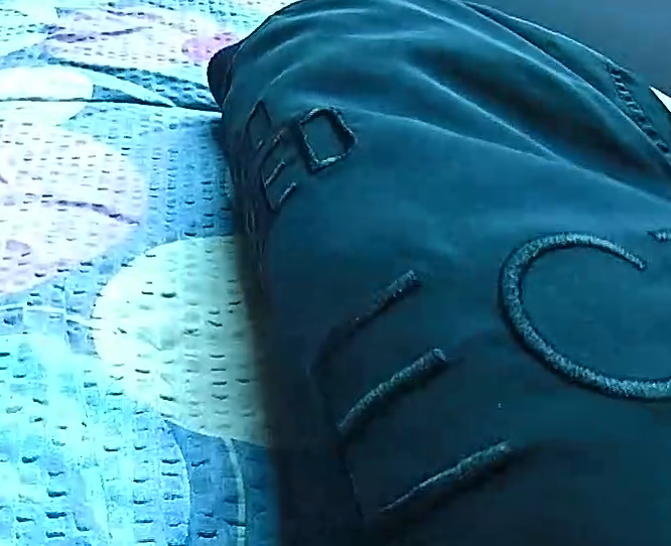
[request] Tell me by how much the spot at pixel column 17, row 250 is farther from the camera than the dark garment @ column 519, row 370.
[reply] Depth difference is 4.2 in.
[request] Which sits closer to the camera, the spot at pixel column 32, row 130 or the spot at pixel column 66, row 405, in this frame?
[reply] The spot at pixel column 66, row 405, I think.
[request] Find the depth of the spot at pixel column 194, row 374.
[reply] Roughly 6.9 in.
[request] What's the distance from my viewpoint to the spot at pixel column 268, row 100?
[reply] Maybe 8.0 in.
